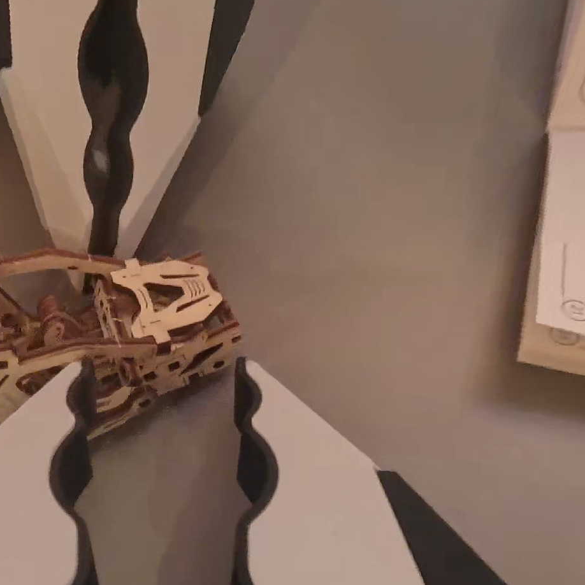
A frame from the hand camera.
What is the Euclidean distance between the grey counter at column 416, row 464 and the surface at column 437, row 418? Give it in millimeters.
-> 15 mm
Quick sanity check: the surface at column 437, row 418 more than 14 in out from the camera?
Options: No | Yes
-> No
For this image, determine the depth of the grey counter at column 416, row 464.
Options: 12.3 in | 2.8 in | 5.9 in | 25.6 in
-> 5.9 in
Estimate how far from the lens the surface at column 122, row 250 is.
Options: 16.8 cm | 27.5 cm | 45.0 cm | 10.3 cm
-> 16.8 cm
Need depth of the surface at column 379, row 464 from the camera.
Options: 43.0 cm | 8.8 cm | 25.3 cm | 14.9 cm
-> 14.9 cm
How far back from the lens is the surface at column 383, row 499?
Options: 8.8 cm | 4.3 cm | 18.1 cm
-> 8.8 cm
